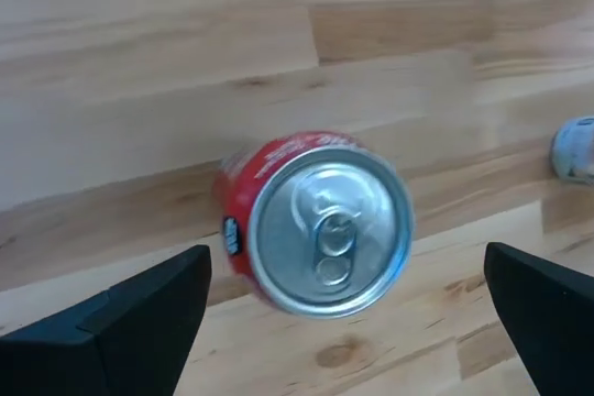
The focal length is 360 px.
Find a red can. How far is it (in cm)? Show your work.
Location: (312, 224)
Edges: (224, 241), (412, 209)
Span in the image = sqrt((412 - 224)^2 + (241 - 209)^2) = 191 px
Real span: about 6.3 cm
Distance from the camera = focal length * real span / span in the image = 360 * 6.3 / 191 = 11.9 cm
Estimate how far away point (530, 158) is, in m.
0.292
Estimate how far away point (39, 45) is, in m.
0.182
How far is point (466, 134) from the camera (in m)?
0.270
